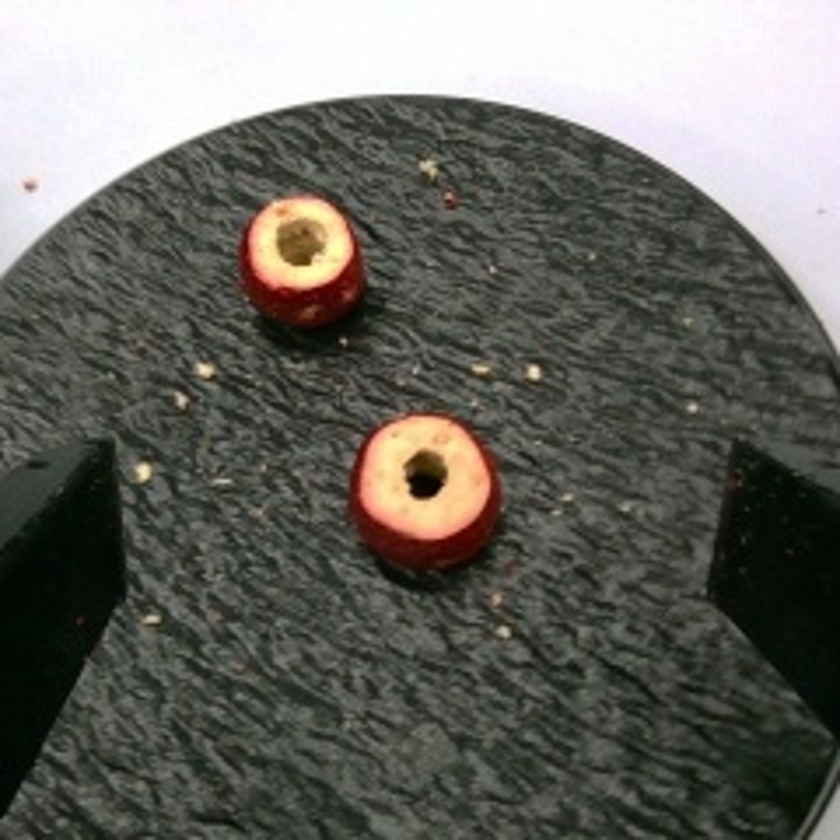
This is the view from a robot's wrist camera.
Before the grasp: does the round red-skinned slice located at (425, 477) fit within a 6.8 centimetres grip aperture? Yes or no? yes
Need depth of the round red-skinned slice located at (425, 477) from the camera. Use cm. 15.4
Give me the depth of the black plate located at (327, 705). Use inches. 5.9
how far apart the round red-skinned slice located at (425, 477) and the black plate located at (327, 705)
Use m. 0.049
